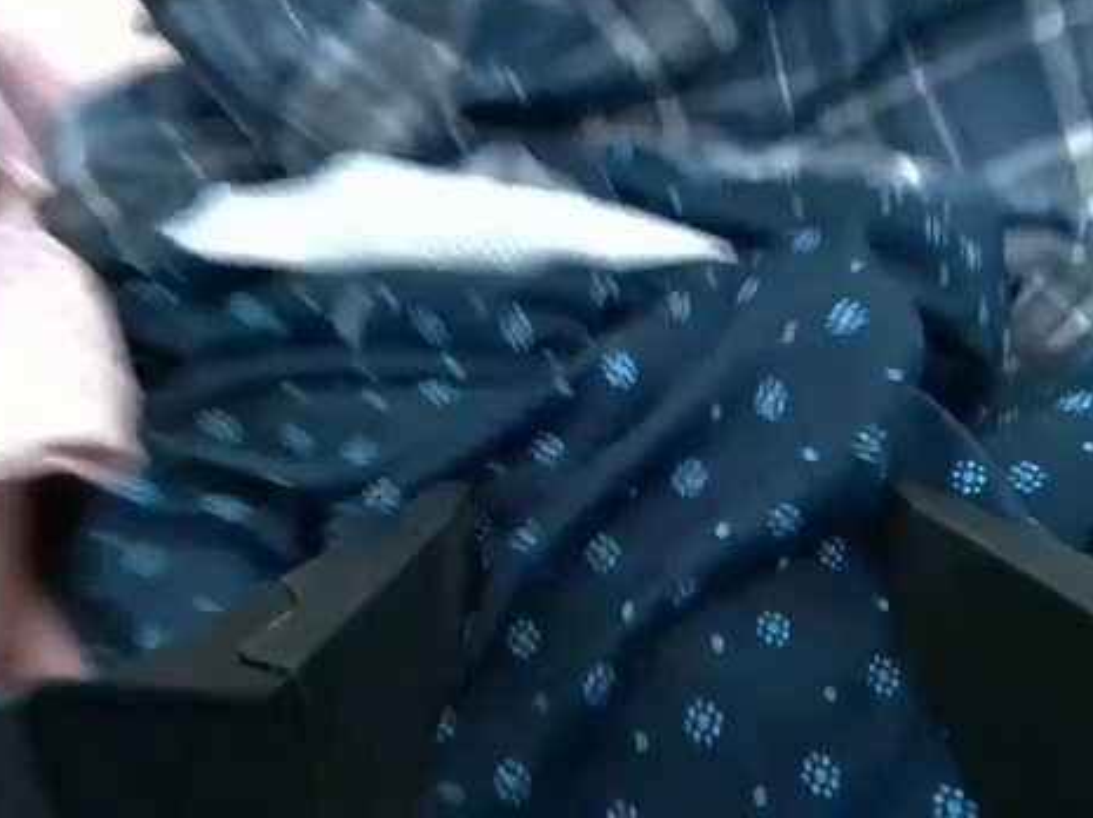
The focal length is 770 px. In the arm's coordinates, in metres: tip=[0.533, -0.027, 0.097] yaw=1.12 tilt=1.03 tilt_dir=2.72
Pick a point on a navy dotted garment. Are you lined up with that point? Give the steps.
Navy dotted garment: pixel (678, 414)
Where the gripper would land if it went straight down: (678, 524)
Error right in the image ≈ 0.000 m
Error up in the image ≈ 0.011 m
Image right, in the arm's axes = (cos(yaw), sin(yaw)) = (cos(1.12), sin(1.12)) = (0.436, 0.900)
Image up, in the arm's axes = (-sin(yaw), cos(yaw)) = (-0.900, 0.436)
Move = error right × image right + error up × image up = 0.000 × (0.436, 0.900) + 0.011 × (-0.900, 0.436) = (-0.010, 0.005) m
Goal = tip + move = (0.533, -0.027) + (-0.010, 0.005) = (0.523, -0.022) m
Length of the move = √((-0.010)² + 0.005²) = 0.011 m
Lined up (within 0.02 m)? 0.011 < 0.02, so yes
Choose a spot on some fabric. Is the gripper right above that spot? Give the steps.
Fabric: pixel (332, 219)
Where the gripper would land if it went straight down: (678, 524)
Error right in the image ≈ -0.058 m
Error up in the image ≈ 0.054 m
Image right, in the arm's axes = (cos(yaw), sin(yaw)) = (cos(1.12), sin(1.12)) = (0.436, 0.900)
Image up, in the arm's axes = (-sin(yaw), cos(yaw)) = (-0.900, 0.436)
Move = error right × image right + error up × image up = -0.058 × (0.436, 0.900) + 0.054 × (-0.900, 0.436) = (-0.074, -0.029) m
Goal = tip + move = (0.533, -0.027) + (-0.074, -0.029) = (0.459, -0.056) m
Length of the move = √((-0.074)² + (-0.029)²) = 0.079 m
Lined up (within 0.02 m)? 0.079 ≥ 0.02, so no
